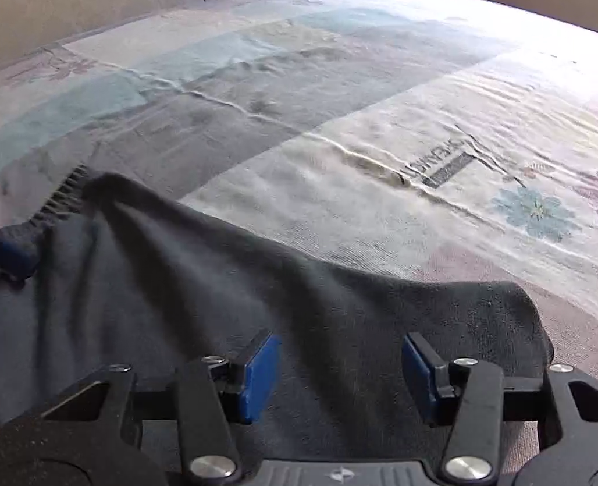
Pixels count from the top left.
Operator: Report the depth value at the point at (x=252, y=130).
Robot: Approx. 15.8 inches
Operator: How far does the camera sit from the point at (x=493, y=395)?
Robot: Approx. 3.0 inches
Operator: What is the direct line distance between the point at (x=65, y=200) and the point at (x=165, y=45)?
Robot: Approx. 22.0 inches
Operator: distance from camera to the point at (x=7, y=106)?
Robot: Approx. 22.5 inches
Operator: Which of these two is further from the camera: the point at (x=316, y=33), the point at (x=501, y=322)?
Robot: The point at (x=316, y=33)
Operator: What's the range from the camera to the point at (x=65, y=200)?
Robot: Approx. 10.6 inches
Operator: Tell me how far into the scene the point at (x=165, y=45) sits, measured from the camera.
Robot: Approx. 28.0 inches
